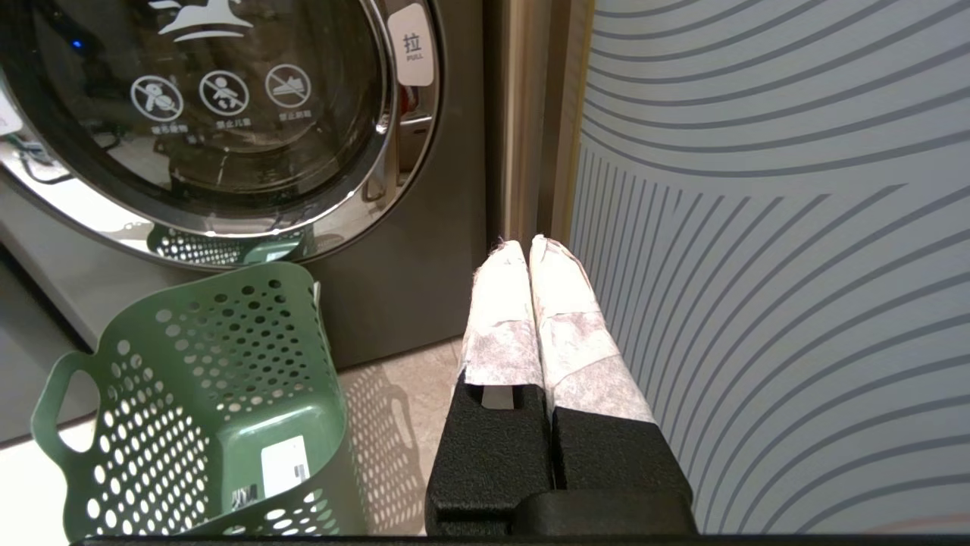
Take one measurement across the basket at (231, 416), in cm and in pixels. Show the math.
Real span ~ 41.5 cm
Edge pixels: (50, 458), (341, 391)
Apparent span = sqrt((341 - 50)**2 + (458 - 391)**2) = 299 px
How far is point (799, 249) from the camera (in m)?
0.208
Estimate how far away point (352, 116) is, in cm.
65.9
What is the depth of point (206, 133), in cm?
61.6
